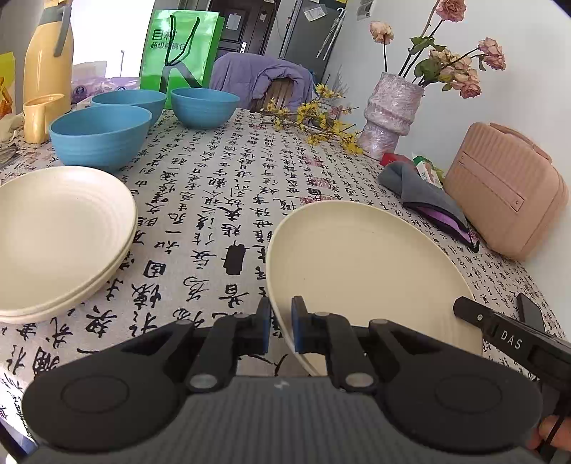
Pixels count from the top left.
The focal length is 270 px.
1. Could you estimate how far the green bag @ (x=178, y=50) is from the camera, in centimetres? Roughly is fine.
Roughly 50 centimeters.
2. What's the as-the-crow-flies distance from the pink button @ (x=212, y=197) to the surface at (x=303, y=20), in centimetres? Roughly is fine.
I can't see the pink button here.
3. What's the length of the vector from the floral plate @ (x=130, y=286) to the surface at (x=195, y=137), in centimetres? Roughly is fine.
I don't see the floral plate anywhere in the frame.
4. Distance of the surface at (x=189, y=52) from the lens, in centimetres? Roughly is fine.
Roughly 51 centimeters.
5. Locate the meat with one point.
I can't spot any meat.
